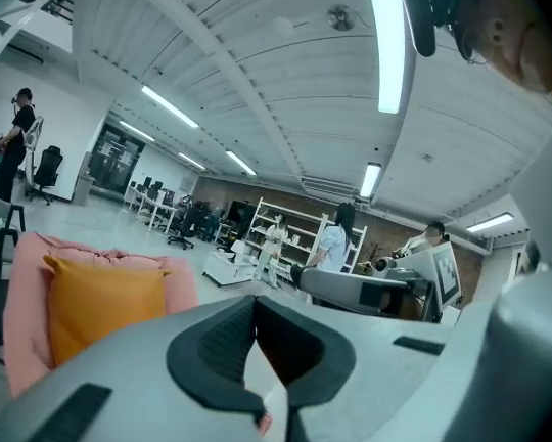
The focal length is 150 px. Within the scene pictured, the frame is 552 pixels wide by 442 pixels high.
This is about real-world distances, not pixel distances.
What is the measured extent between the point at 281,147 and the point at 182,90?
218.0 centimetres

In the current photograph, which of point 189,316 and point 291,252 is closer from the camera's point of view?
point 189,316

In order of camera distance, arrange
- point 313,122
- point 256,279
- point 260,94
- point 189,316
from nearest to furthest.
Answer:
1. point 189,316
2. point 260,94
3. point 313,122
4. point 256,279

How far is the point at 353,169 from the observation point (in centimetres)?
307.3

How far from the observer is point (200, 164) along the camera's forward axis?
15.533ft

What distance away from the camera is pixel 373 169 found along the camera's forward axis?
213.8 cm

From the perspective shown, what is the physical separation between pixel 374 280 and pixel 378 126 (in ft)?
8.088

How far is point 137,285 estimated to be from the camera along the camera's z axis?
0.349 metres

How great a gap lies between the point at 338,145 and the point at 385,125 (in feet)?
3.062

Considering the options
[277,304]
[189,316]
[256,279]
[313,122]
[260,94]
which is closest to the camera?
[189,316]

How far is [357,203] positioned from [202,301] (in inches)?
161.53

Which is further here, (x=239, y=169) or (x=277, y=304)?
(x=239, y=169)

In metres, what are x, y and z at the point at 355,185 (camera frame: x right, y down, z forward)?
(2.016, -0.885, 3.722)

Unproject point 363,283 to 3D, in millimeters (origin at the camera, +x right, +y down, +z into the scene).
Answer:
(73, 51, 115)

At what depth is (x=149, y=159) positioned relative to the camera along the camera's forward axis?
4.049 m

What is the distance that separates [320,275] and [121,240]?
3.284 metres

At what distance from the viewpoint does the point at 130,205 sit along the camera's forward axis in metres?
3.872

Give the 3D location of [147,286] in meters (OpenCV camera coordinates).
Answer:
(-0.419, 0.223, 0.384)

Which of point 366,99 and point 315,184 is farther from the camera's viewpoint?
point 315,184

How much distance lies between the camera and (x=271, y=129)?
97.01 inches

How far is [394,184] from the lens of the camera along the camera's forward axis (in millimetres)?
2820

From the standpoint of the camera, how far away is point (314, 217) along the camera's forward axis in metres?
4.240

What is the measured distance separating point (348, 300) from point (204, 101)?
3.364 meters
